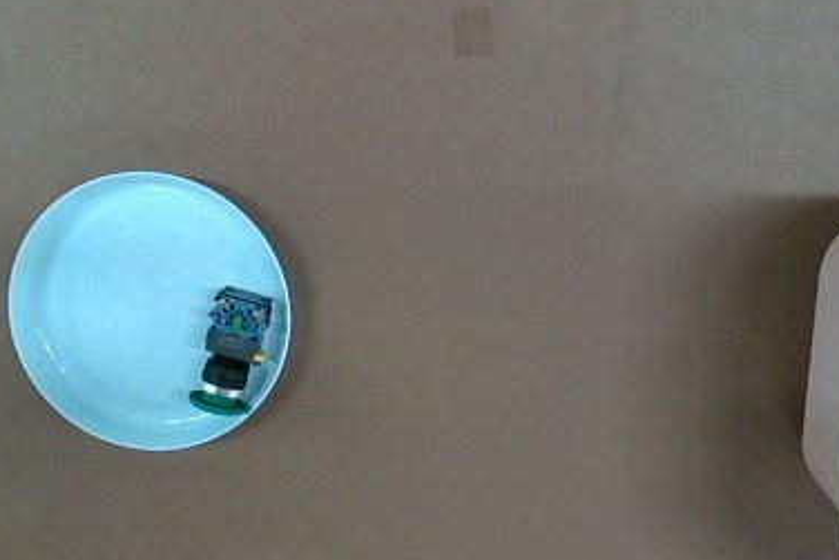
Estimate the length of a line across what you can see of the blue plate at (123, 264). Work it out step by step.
Real size ≈ 18.4 cm
Edge pixels: (150, 172), (150, 449)
Apparent size = 449 - 172 = 277 px
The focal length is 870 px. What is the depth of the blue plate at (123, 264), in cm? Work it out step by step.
Distance = focal length * real size / apparent size = 870 * 18.4 / 277 = 57.8 cm
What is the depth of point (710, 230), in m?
0.56
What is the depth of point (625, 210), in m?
0.55
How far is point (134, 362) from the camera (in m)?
0.58
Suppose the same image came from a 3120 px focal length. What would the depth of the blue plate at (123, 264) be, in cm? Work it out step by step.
Distance = focal length * real size / apparent size = 3120 * 18.4 / 277 = 207.2 cm
